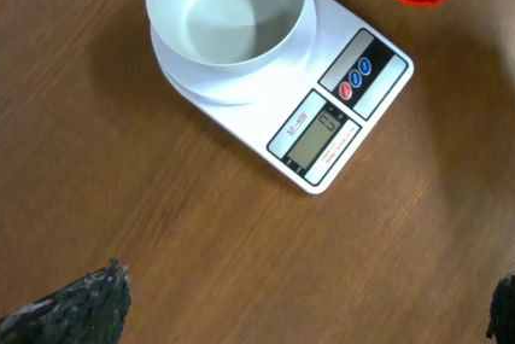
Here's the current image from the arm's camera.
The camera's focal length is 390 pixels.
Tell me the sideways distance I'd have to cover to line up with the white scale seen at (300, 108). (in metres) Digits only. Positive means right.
-0.013
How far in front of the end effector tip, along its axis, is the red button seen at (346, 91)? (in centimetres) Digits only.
26.5
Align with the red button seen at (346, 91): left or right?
right
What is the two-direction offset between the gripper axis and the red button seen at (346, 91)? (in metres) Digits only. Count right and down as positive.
(0.027, 0.028)
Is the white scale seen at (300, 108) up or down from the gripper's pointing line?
down
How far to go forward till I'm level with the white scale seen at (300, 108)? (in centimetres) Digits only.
25.1
